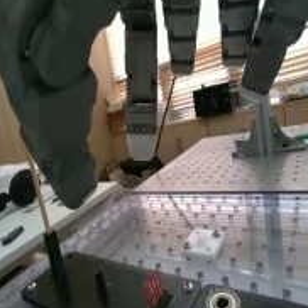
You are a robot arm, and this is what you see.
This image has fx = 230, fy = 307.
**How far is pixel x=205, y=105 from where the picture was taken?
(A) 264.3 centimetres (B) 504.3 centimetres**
(A)

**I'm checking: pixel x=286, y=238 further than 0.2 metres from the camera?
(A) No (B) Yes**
(B)

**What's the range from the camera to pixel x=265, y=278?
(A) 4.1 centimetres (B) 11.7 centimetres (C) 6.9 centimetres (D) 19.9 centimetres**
(D)

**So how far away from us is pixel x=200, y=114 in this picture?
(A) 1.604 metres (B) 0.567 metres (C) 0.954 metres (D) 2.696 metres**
(D)

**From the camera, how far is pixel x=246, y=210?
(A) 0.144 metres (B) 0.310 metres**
(B)

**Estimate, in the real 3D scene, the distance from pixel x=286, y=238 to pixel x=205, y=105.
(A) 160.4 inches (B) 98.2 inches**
(B)

